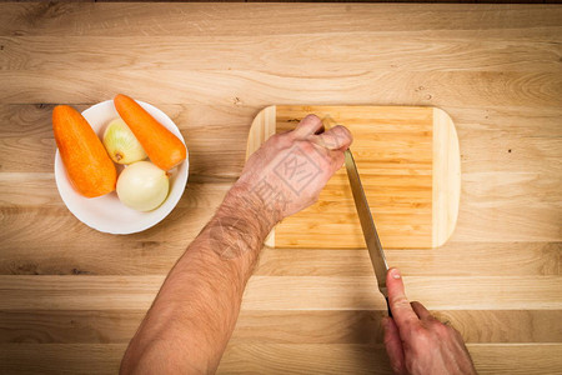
Query: For a two-finger grasp, how wide is the white plate? I need it in inches.
Result: About 6.8 in.
Query: Let's figure out how wide the cutting board edge @ x=441, y=168 is. I need it in inches.
Result: About 7.4 in.
Query: Could you estimate how far the carrot @ x=83, y=153 is from the camera? I need it in inches.
Result: About 25.2 in.
Query: To grasp the white onion @ x=142, y=186, what opening width is needed? I need it in inches.
Result: About 2.5 in.
